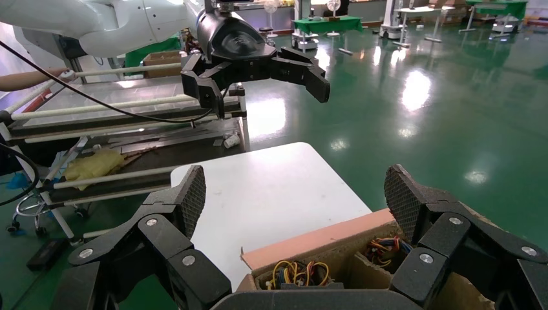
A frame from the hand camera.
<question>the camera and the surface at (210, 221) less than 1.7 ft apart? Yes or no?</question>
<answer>No.</answer>
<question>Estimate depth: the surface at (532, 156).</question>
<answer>6.9 ft.</answer>
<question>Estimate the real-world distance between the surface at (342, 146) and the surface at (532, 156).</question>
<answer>4.6 ft.</answer>
